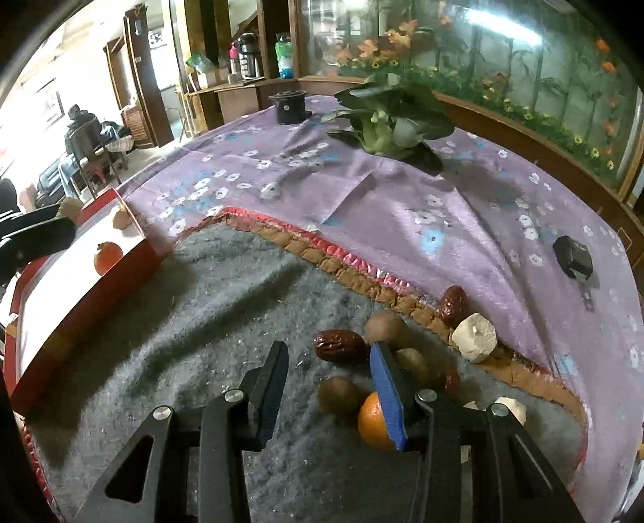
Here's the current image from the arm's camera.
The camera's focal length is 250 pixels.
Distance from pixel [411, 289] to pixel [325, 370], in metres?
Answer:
0.078 metres
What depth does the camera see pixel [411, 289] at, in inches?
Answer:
6.3 inches
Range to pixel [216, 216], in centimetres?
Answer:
21.7 centimetres
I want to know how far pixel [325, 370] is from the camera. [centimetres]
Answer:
13.6 centimetres
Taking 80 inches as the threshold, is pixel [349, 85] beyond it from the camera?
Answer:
No
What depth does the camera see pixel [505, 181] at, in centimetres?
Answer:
27.5 centimetres
